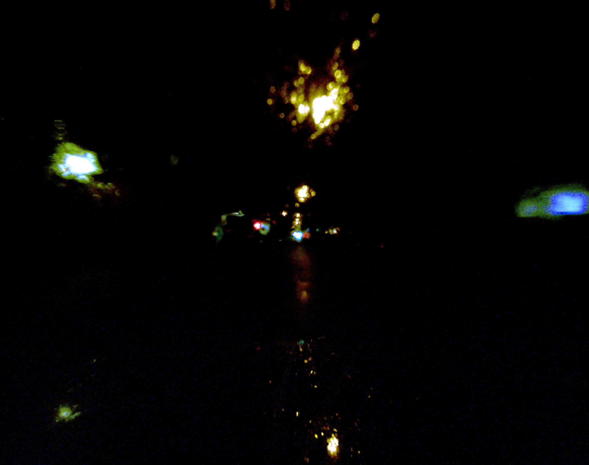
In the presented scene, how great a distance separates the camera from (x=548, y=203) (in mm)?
8061

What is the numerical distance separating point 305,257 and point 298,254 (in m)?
2.03

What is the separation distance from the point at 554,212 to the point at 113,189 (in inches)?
1075

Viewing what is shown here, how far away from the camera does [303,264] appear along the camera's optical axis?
1067cm

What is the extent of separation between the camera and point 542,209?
8.29 metres

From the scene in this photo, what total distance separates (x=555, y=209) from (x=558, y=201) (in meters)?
0.29

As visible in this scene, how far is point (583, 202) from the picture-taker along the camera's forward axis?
23.3ft

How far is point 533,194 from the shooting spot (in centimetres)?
824

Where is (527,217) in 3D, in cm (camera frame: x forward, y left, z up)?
(842, -943, 72)

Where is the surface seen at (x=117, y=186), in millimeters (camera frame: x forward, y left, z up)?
(17545, 15100, 4111)

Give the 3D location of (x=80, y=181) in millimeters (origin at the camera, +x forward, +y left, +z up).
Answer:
(22520, 23434, 5837)

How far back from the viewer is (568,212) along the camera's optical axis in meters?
7.49

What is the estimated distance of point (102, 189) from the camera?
17557 millimetres

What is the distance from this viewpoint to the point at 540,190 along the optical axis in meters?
7.69

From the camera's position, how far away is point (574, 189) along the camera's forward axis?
22.7 feet
